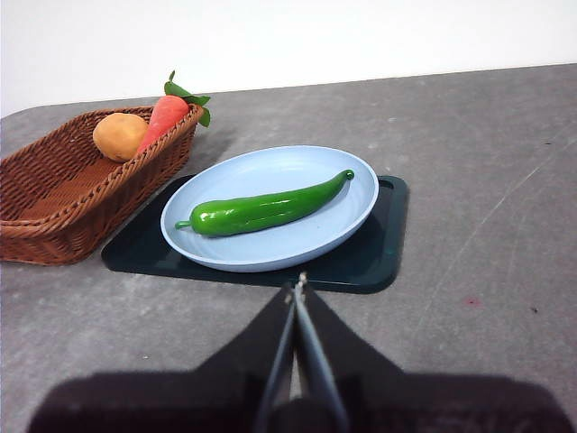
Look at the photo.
- Tell me how far into the scene the pepper near (263,207) sits, measured from the camera. Report lengths in inches.
= 14.0
- Tell me how far into the scene the spot at (489,357) sits, measured from the camera. Report lengths in inches.
= 9.3
- Tell me how far into the scene the plate near (352,230) sits, measured from the camera. Report lengths in inches.
= 12.3
